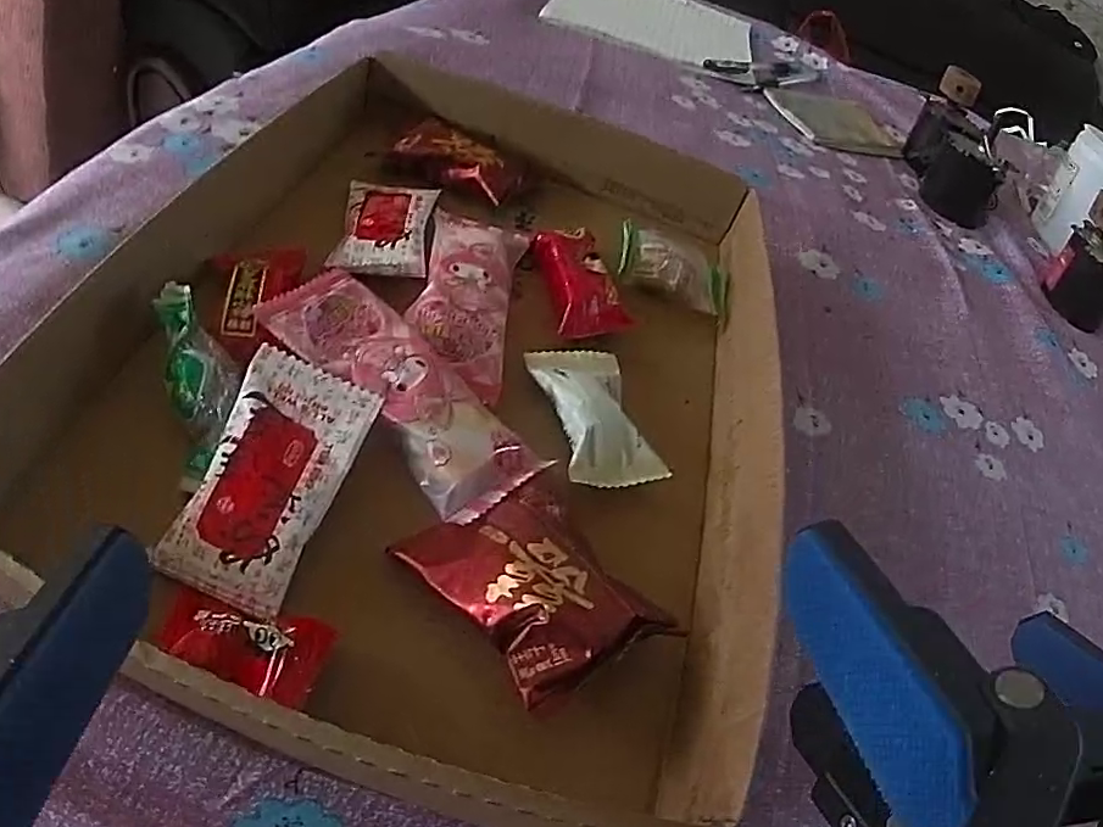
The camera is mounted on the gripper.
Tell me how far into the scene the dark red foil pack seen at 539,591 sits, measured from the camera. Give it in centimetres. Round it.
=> 17 centimetres
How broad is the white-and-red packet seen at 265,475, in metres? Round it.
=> 0.03 metres
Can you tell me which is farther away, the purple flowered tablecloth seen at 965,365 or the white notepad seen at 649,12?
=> the white notepad
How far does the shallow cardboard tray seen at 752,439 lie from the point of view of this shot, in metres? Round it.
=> 0.23 metres
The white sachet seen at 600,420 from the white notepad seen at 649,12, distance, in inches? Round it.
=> 21 inches
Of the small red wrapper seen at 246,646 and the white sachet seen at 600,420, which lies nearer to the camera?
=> the small red wrapper
